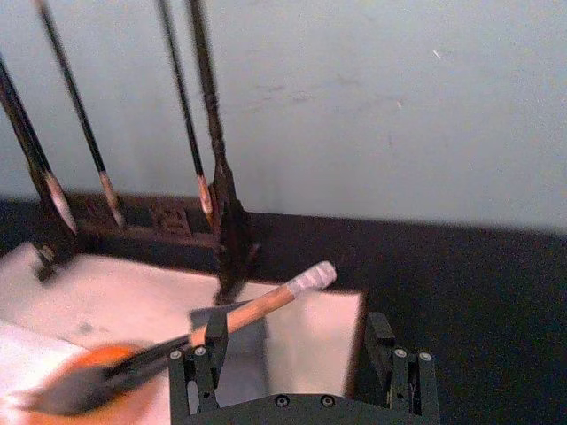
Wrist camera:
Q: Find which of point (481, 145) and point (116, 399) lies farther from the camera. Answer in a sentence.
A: I'd go with point (481, 145).
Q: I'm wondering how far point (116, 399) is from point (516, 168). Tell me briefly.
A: Looks like 46.3cm.
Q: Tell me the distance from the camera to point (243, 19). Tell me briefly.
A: Somewhere near 40.8cm.
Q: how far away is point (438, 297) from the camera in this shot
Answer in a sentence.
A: Its depth is about 34.4cm.
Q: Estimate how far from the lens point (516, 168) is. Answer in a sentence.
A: That's 40.1cm.
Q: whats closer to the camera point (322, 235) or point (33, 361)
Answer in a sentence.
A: It's point (33, 361).
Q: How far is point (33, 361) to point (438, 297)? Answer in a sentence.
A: My estimate is 39.7cm.
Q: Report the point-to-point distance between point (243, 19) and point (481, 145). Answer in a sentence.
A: My estimate is 31.4cm.
